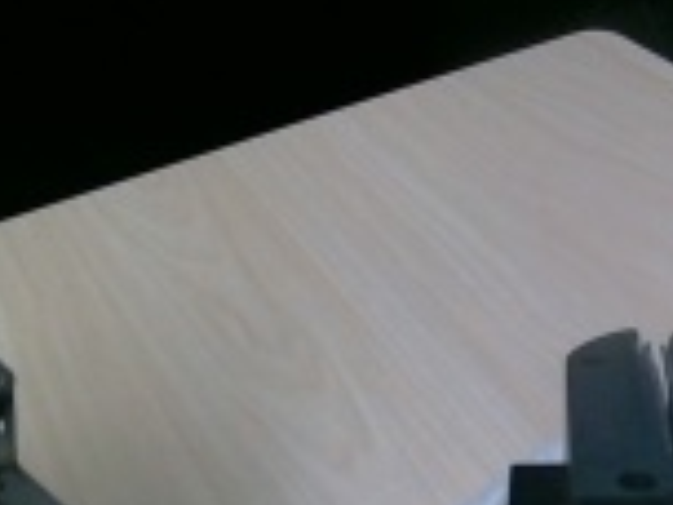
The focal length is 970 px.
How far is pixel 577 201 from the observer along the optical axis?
0.549 m

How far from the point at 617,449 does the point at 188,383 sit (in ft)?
1.360

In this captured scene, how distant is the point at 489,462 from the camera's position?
15.78 inches

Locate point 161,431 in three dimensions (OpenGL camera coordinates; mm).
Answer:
(-76, -81, -455)

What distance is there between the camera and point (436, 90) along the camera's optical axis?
686 mm

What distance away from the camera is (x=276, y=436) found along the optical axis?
1.439 ft

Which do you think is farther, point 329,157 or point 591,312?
point 329,157

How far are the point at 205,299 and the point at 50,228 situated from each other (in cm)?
13.1

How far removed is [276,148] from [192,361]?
0.662 ft

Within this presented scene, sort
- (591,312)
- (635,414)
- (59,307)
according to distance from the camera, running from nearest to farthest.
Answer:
(635,414), (591,312), (59,307)

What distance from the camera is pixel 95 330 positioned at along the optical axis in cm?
52.5

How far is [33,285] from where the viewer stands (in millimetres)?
570

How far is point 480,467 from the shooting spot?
400mm

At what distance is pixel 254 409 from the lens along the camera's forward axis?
45.6 centimetres

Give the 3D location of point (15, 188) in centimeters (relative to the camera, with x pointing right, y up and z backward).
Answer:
(-24.1, 4.6, -83.8)

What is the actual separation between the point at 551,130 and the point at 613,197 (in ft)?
0.283

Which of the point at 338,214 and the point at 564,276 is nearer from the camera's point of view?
the point at 564,276

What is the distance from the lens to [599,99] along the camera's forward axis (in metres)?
0.645

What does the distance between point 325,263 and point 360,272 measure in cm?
2.3

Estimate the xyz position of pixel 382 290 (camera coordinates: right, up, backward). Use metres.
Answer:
(0.025, -0.020, -0.511)

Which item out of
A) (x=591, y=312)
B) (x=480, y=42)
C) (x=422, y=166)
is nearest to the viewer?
(x=591, y=312)

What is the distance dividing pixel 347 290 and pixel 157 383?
10.4 cm

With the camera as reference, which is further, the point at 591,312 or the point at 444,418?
the point at 591,312
